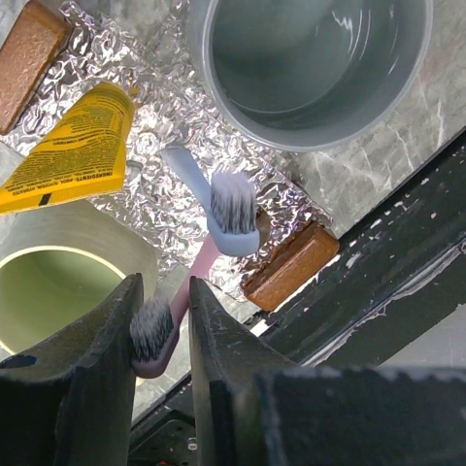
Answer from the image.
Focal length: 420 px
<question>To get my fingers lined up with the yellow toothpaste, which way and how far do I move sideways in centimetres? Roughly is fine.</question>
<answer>left by 3</answer>
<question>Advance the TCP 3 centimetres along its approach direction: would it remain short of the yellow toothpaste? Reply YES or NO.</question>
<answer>NO.</answer>
